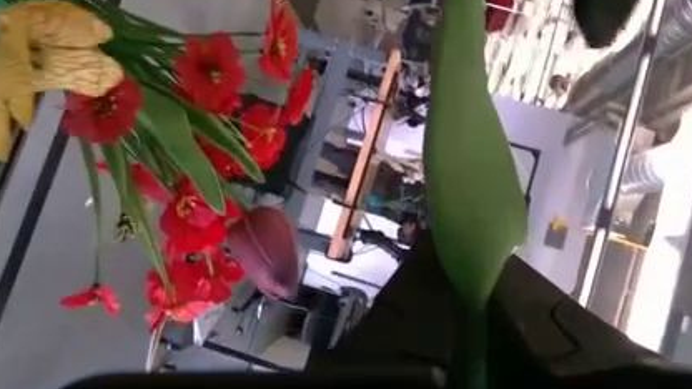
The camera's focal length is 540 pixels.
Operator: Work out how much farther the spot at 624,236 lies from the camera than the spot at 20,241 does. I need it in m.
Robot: 1.78
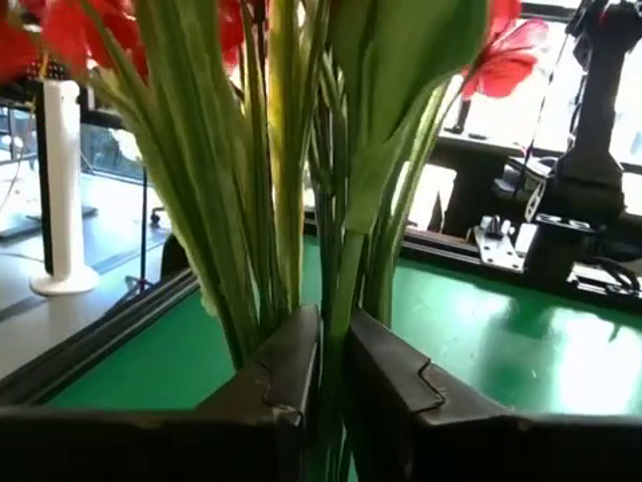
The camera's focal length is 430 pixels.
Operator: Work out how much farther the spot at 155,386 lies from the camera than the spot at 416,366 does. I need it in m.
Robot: 0.20
